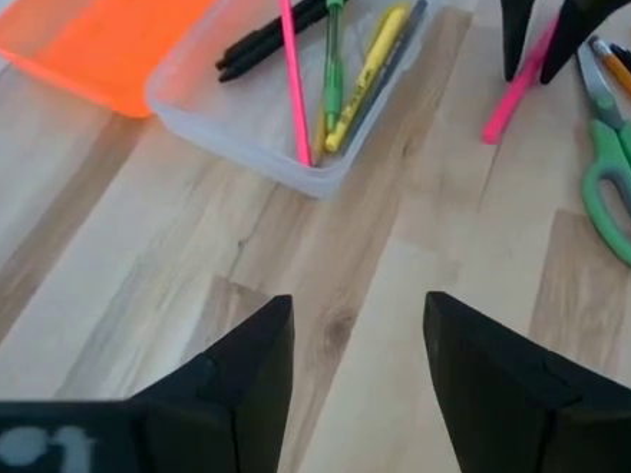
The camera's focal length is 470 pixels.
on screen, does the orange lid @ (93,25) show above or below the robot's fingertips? above
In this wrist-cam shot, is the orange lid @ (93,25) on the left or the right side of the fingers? left
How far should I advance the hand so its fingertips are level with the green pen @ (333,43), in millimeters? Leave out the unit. 241
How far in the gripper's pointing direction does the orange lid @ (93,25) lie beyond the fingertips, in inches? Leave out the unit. 11
